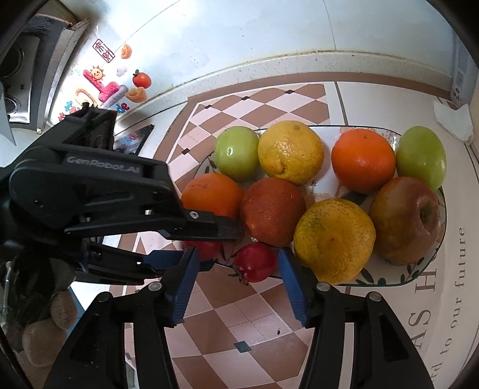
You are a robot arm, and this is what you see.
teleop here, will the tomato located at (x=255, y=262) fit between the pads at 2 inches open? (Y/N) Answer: Y
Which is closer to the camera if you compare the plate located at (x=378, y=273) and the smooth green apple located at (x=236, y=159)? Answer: the plate
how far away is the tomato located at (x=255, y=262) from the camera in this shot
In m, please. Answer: about 0.124 meters
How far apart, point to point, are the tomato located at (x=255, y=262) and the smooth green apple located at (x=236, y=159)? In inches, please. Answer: about 3.8 inches
